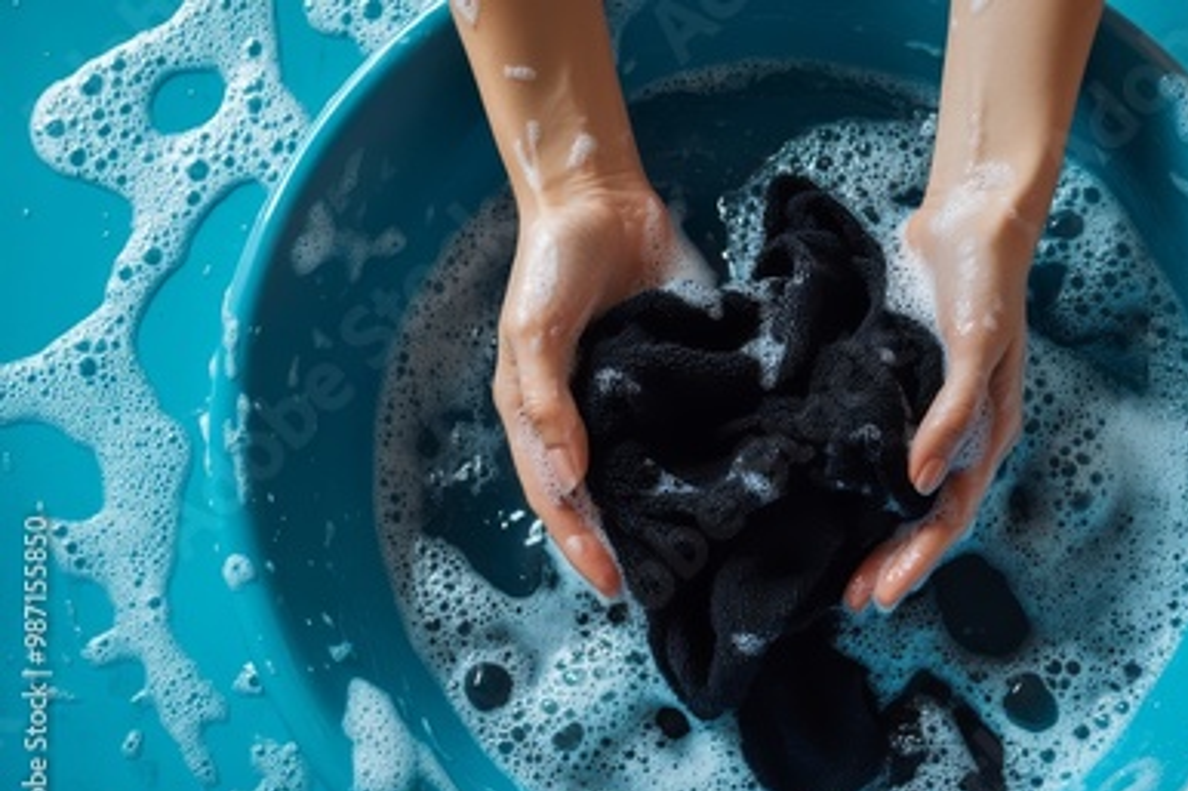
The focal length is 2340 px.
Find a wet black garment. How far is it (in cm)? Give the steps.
Position in the image: (764, 478)
Endpoints: (770, 189), (770, 786)
Size in the image = 786 - 189 = 597 px
Real size ≈ 27.0 cm
Depth = focal length * real size / size in the image = 2340 * 27.0 / 597 = 105.8 cm
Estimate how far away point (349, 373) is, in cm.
116.3
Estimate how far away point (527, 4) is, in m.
1.070
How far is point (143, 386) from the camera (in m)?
1.216
